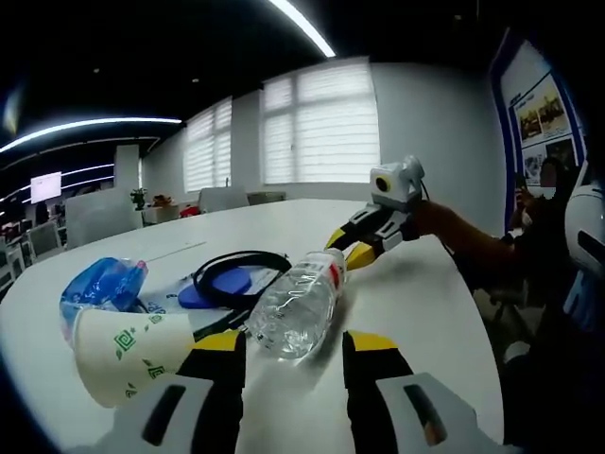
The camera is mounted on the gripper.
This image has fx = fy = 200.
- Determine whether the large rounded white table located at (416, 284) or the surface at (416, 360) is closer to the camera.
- Going with the surface at (416, 360).
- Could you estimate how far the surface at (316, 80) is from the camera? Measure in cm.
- Looks like 203.4 centimeters.
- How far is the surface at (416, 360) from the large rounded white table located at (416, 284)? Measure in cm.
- Straight line: 14.8 centimeters.
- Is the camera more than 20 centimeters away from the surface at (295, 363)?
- no
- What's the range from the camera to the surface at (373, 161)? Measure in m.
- It's roughly 2.019 meters from the lens.
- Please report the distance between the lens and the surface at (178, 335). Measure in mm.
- The surface at (178, 335) sits about 93 millimeters away.
